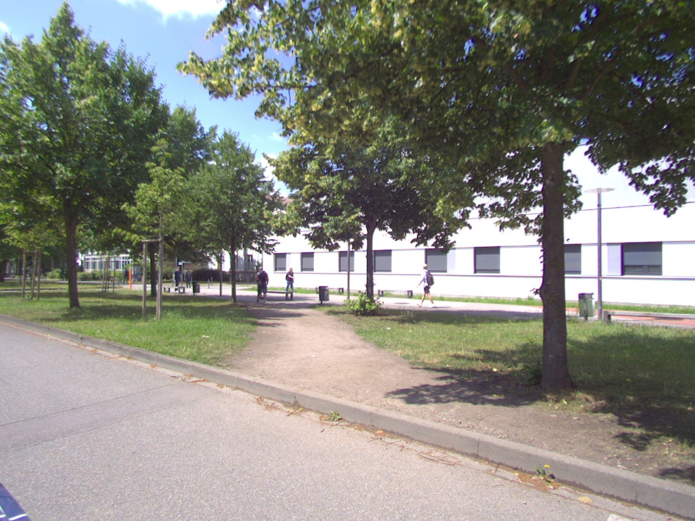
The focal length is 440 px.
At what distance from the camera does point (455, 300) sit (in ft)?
77.7

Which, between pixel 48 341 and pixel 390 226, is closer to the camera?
pixel 48 341

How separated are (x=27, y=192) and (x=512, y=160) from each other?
1324 centimetres

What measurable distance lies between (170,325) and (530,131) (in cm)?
801

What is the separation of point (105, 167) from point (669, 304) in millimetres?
21618

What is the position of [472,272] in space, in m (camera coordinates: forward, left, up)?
(25.65, -7.12, -0.68)

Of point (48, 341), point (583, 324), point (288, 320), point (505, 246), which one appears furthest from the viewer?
point (505, 246)

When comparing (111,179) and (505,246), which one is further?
(505,246)

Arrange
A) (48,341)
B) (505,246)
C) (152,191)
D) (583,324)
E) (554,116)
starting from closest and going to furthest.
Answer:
(554,116) < (48,341) < (152,191) < (583,324) < (505,246)

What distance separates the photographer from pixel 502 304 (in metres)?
21.4

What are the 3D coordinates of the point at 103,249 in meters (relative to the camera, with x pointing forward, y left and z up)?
(23.09, 12.90, 0.56)

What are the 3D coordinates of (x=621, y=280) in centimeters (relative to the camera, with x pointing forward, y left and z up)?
(2085, -1259, -91)

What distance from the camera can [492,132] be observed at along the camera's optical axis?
146 inches

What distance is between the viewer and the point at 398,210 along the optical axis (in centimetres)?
1349

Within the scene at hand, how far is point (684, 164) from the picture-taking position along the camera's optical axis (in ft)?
19.9

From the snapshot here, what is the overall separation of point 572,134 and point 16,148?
42.9 ft

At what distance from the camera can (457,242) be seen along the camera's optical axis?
616 inches

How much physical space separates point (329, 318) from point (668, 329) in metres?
8.60

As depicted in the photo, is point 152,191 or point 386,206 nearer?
point 152,191

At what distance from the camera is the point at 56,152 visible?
1167 centimetres

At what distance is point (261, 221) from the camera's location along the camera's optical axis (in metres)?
17.4

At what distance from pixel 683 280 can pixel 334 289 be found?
59.4ft

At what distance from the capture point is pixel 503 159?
6.43 metres
